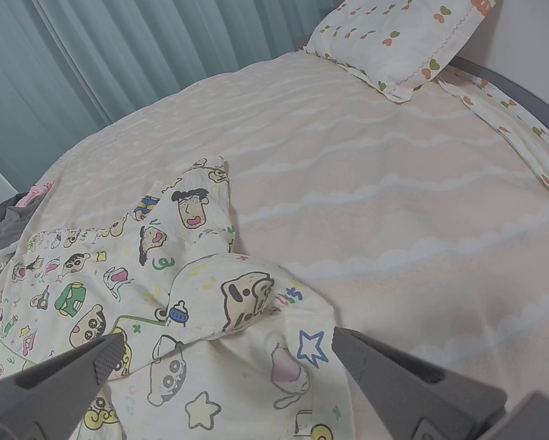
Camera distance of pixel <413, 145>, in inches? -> 10.1 in
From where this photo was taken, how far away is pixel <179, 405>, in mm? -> 103 mm
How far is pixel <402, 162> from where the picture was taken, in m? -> 0.239 m
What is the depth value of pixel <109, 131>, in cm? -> 85.9 cm
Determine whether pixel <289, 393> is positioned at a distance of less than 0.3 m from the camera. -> yes
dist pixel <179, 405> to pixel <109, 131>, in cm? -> 120.9 cm
